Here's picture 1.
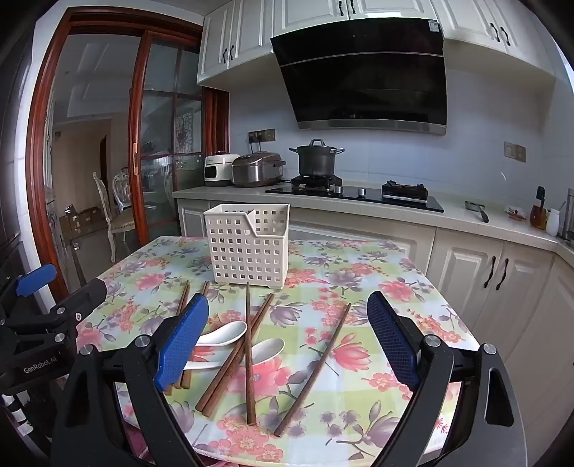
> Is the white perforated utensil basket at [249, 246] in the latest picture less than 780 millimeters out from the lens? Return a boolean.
True
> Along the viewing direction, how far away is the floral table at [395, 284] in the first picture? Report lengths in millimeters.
420 millimeters
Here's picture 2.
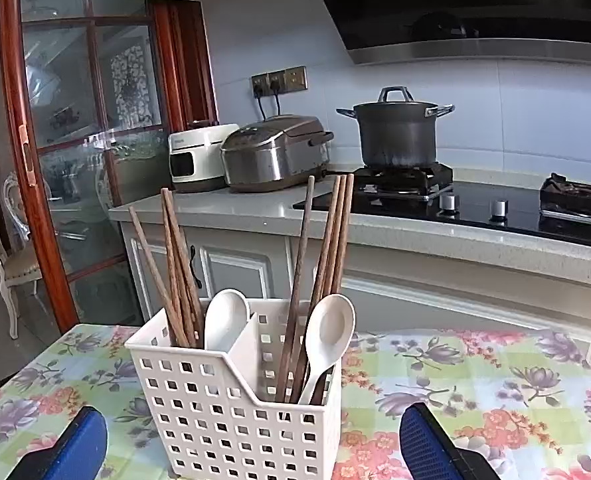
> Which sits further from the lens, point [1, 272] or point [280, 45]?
Point [1, 272]
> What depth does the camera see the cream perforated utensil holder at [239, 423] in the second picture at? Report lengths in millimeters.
273 millimeters
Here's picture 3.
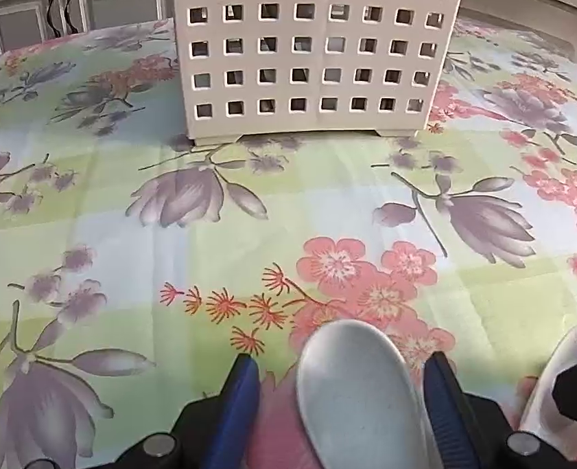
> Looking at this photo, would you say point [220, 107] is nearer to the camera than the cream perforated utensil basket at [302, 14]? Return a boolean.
False
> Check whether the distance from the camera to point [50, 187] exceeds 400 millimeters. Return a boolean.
False
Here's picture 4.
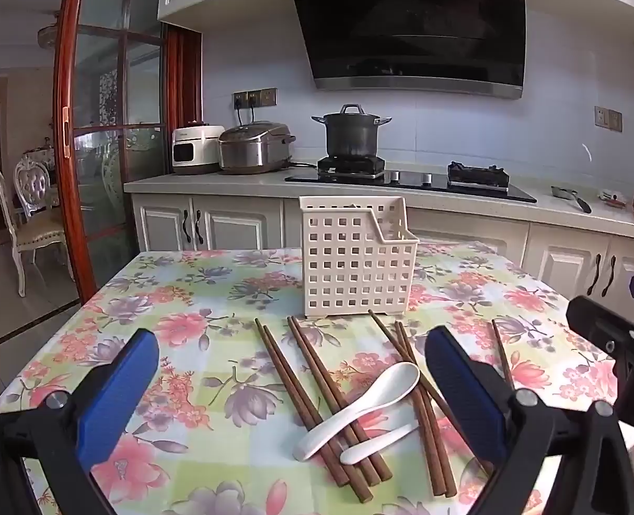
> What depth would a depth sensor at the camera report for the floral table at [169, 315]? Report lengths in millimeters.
414 millimeters
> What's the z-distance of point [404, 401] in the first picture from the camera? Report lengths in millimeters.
172 millimeters
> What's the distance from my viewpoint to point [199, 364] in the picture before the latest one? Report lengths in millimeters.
144 millimeters
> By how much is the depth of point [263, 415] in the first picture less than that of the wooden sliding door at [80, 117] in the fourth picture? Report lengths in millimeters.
874 millimeters
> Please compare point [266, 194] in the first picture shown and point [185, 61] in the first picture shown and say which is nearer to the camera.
Point [266, 194] in the first picture shown
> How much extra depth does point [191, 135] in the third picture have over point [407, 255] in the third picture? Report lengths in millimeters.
47 millimeters
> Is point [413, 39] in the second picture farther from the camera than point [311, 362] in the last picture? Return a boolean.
True
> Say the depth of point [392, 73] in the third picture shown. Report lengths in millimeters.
216 millimeters
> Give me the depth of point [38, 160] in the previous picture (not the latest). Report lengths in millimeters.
232 millimeters
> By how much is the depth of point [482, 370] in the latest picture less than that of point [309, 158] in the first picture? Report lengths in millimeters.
971 millimeters
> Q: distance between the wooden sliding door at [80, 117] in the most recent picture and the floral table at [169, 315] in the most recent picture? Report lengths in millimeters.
1264 millimeters
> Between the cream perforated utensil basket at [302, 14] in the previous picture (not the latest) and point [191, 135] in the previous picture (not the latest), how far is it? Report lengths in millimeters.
89 millimeters
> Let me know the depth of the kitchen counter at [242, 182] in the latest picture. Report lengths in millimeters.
1050 millimeters
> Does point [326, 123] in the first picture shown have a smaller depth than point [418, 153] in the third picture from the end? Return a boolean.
False
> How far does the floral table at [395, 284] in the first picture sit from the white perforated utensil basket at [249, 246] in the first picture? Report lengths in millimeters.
305 millimeters
